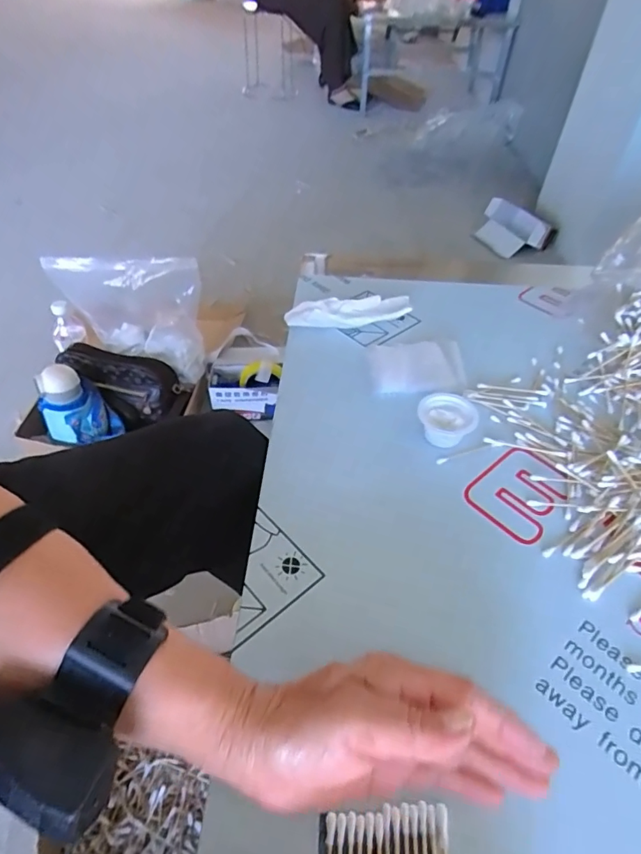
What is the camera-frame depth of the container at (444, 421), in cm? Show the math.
Opposite edges: (418, 418), (479, 418)
True span parallel to the image plane ≈ 5.8 cm
Span in pixels = 479 - 418 = 61 px
Focal length ≈ 490 px
Distance = focal length · true span / span in pixels = 490 · 5.8 / 61 = 46.6 cm
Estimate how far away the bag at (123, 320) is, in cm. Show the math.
Opposite edges: (43, 270), (199, 270)
True span parallel to the image plane ≈ 32.2 cm
Span in pixels = 199 - 43 = 156 px
Distance = focal length · true span / span in pixels = 490 · 32.2 / 156 = 101.1 cm
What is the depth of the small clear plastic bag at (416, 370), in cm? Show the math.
Opposite edges: (369, 368), (463, 365)
True span parallel to the image plane ≈ 10.1 cm
Span in pixels = √((463 - 369)² + (368 - 365)²) = 94 px
Distance = focal length · true span / span in pixels = 490 · 10.1 / 94 = 52.6 cm
